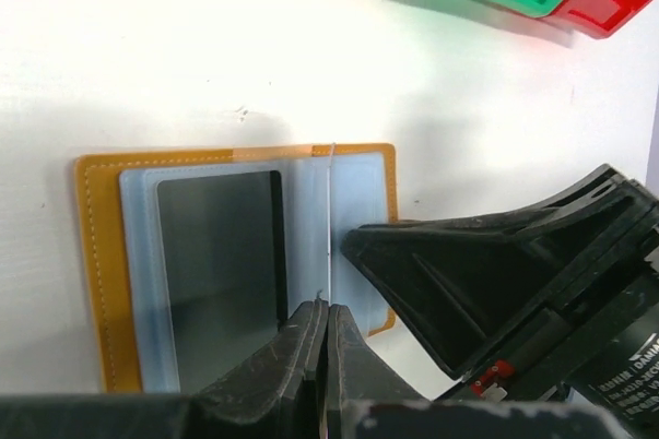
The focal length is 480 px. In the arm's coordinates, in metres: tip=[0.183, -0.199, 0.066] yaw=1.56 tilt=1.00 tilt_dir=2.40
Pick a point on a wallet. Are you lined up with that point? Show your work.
Wallet: at (213, 225)
Spot straight below the gripper: (234, 280)
Gap right in the image ~ -0.008 m
Gap up in the image ~ 0.022 m
Image right, in the arm's axes = (cos(yaw), sin(yaw)) = (cos(1.56), sin(1.56)) = (0.011, 1.000)
Image up, in the arm's axes = (-sin(yaw), cos(yaw)) = (-1.000, 0.011)
Move = gap right * image right + gap up * image up = -0.008 * (0.011, 1.000) + 0.022 * (-1.000, 0.011) = (-0.022, -0.008) m
Target = tip + move = (0.183, -0.199) + (-0.022, -0.008) = (0.161, -0.207) m
Length of the move = sqrt((-0.022)**2 + (-0.008)**2) = 0.023 m
Lined up (within 0.02 m)? 0.023 >= 0.02, so no
